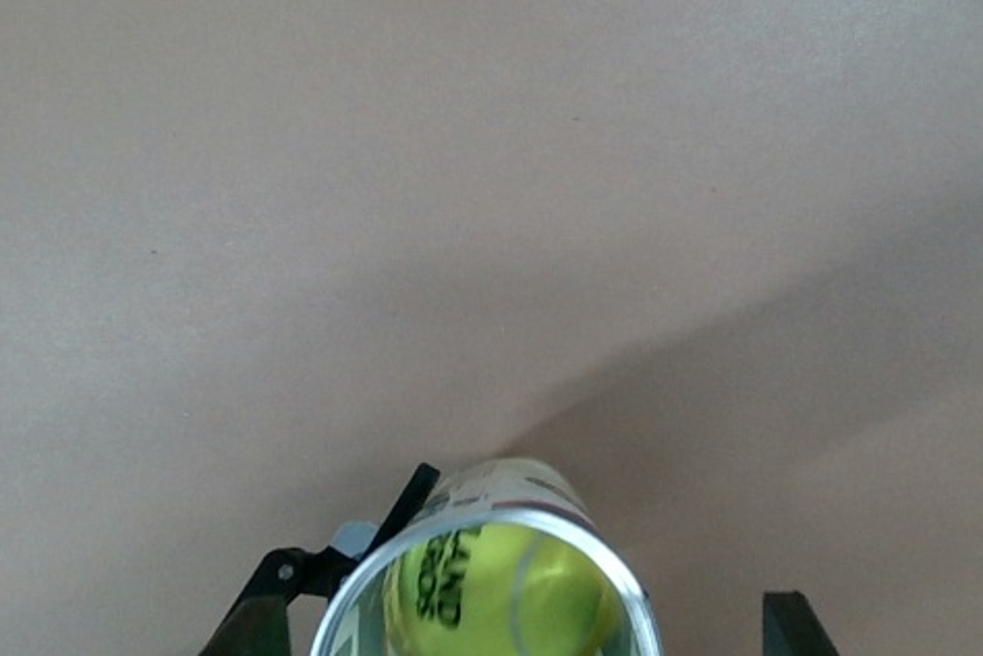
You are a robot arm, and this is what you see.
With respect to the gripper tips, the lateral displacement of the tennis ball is 0.014 m to the left.
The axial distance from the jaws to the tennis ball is 0.087 m.
